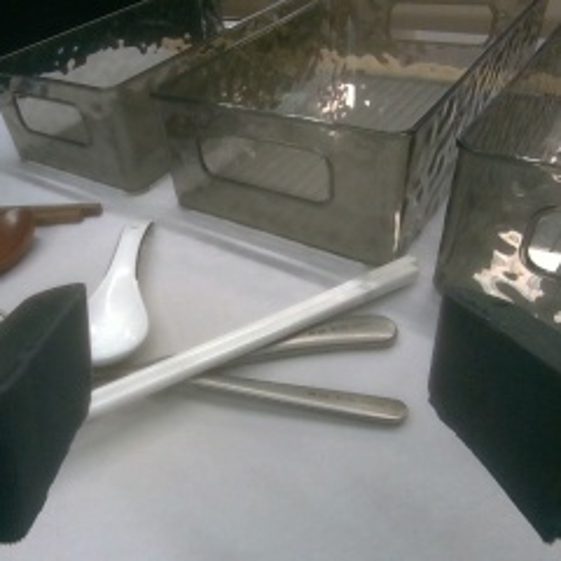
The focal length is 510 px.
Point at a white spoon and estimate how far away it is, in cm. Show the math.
Location: (118, 309)
Edge pixels: (94, 293), (141, 294)
Span in the image = sqrt((141 - 94)^2 + (294 - 293)^2) = 47 px
Actual span: about 2.5 cm
Depth = focal length * actual span / span in the image = 510 * 2.5 / 47 = 27.1 cm
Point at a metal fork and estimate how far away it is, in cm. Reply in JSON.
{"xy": [358, 333], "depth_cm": 22.9}
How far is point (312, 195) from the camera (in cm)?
28.0
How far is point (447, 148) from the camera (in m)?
0.265
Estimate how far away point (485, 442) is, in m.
0.083
